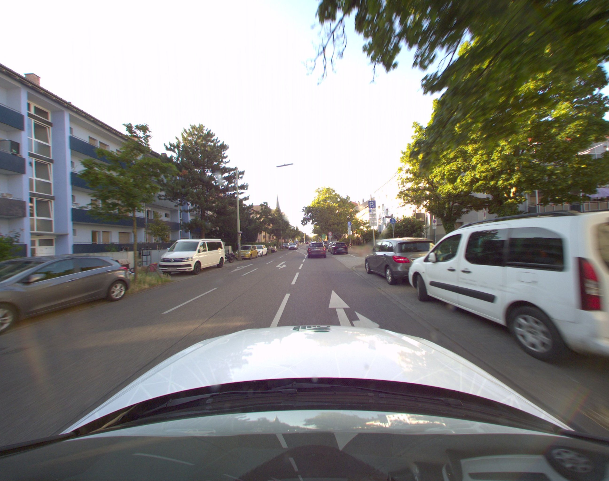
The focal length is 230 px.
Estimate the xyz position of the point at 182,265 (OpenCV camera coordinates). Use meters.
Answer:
(-6.63, 1.37, 11.97)

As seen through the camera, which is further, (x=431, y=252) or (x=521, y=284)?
(x=431, y=252)

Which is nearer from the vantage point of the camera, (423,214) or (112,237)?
(112,237)

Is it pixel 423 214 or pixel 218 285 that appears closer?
pixel 218 285

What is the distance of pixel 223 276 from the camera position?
1166 centimetres

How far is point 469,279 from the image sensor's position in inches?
153

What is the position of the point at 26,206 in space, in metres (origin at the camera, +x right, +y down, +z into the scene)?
(-18.08, -2.04, 14.58)

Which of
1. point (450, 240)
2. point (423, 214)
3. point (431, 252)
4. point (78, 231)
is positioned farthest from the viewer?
point (423, 214)

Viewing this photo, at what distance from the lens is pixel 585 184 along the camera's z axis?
13271 mm

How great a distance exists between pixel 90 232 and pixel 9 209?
249 inches

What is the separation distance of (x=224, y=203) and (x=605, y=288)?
2385cm

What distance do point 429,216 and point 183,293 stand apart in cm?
2752

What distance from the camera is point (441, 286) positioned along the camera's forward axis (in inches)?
183

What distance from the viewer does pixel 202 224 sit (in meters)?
22.3

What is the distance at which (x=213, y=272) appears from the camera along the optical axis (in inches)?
545

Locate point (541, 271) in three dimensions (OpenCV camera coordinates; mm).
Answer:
(2815, 382, 2752)

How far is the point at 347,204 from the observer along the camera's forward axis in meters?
45.3

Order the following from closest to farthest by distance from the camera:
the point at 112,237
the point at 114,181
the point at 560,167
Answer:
the point at 114,181, the point at 560,167, the point at 112,237

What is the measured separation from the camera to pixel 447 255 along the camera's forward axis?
476cm

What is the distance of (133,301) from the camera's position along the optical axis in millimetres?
6961

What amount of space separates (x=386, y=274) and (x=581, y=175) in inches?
523

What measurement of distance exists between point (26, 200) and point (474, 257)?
23826 millimetres

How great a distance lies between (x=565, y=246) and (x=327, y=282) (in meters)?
6.49
